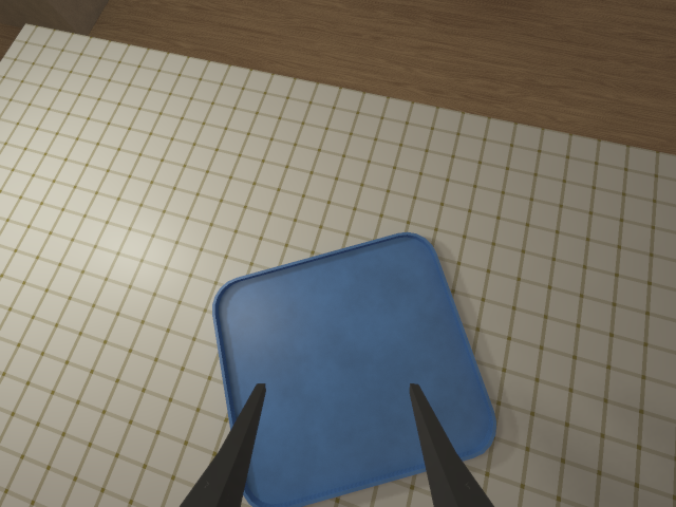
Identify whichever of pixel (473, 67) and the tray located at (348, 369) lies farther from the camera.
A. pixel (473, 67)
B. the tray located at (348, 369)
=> A. pixel (473, 67)
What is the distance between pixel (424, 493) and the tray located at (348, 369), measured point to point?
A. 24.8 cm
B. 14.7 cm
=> B. 14.7 cm
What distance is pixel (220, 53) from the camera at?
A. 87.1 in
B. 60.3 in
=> B. 60.3 in
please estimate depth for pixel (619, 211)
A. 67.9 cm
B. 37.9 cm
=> B. 37.9 cm
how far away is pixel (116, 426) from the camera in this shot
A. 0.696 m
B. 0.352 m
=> B. 0.352 m
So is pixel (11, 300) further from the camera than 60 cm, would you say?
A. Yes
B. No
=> B. No
